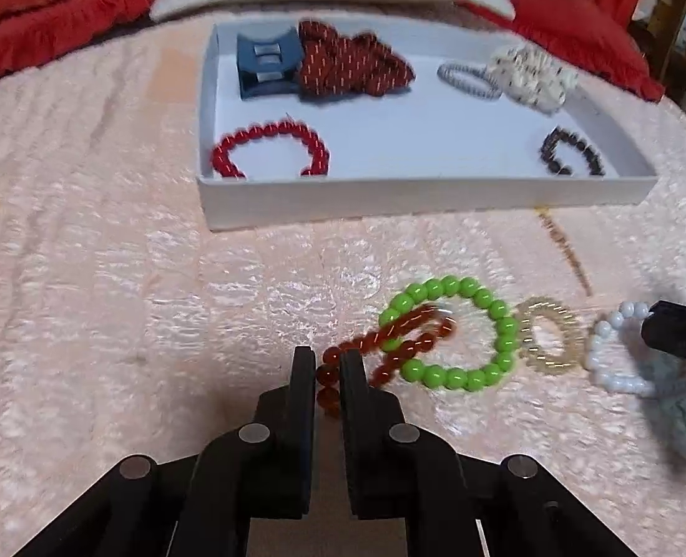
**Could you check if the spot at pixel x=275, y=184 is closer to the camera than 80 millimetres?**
No.

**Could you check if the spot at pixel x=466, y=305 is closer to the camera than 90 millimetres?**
No.

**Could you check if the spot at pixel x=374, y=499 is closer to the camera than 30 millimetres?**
No.

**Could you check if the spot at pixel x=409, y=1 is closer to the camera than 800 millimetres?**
Yes.

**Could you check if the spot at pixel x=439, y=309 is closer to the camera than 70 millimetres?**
No.

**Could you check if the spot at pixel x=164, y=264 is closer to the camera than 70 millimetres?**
No.

